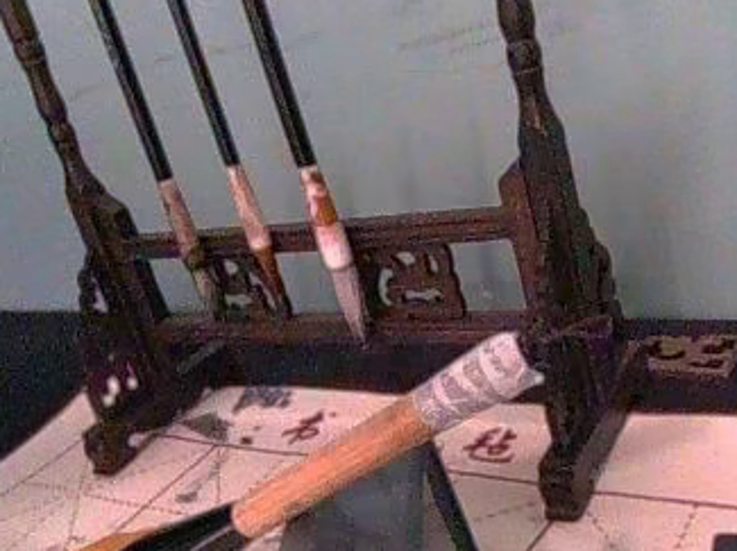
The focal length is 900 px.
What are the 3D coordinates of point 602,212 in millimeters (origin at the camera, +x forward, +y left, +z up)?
(446, -120, 33)

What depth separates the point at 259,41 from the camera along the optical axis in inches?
13.87

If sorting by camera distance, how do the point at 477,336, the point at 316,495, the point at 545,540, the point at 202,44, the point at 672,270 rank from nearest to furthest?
the point at 316,495
the point at 545,540
the point at 477,336
the point at 672,270
the point at 202,44

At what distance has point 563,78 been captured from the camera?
0.426m

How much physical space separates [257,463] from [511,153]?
202 millimetres

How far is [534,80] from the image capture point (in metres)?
0.310

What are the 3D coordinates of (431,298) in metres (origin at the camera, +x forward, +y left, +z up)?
(0.380, -0.028, -0.010)

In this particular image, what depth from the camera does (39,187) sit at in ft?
2.346

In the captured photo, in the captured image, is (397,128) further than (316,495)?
Yes

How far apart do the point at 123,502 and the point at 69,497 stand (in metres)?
0.039

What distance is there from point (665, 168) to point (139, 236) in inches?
10.31

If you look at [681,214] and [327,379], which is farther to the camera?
[327,379]

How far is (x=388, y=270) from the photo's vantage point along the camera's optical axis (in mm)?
392

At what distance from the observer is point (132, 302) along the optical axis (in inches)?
18.76

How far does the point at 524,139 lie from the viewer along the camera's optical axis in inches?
12.48

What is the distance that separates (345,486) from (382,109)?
29.5cm

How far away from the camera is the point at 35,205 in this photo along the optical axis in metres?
0.732

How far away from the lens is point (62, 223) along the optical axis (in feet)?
2.362

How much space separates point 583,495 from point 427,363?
161 millimetres

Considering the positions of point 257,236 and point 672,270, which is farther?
point 672,270

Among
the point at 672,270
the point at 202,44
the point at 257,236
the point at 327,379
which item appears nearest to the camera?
the point at 257,236

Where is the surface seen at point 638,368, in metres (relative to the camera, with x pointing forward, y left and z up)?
(0.381, -0.119, -0.041)

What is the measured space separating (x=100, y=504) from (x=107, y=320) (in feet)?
0.303
